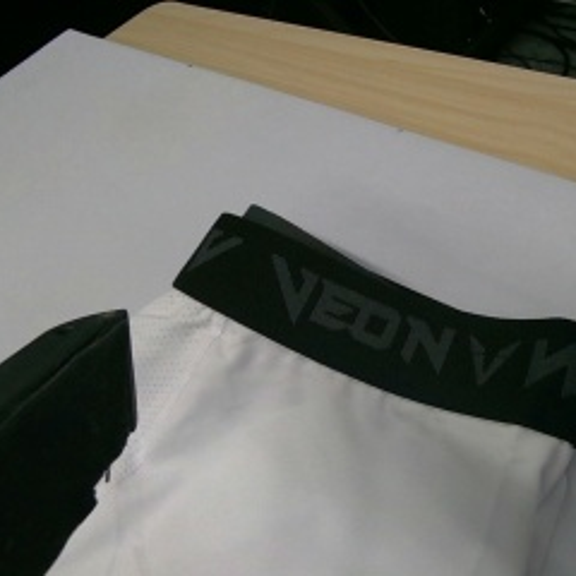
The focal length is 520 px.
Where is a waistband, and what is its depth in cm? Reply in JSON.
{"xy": [493, 368], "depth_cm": 16.1}
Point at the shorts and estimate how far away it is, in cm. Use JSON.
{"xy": [356, 438], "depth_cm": 17.1}
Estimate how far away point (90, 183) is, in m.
0.33
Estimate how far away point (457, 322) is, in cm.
17.7
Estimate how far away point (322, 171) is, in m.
0.28
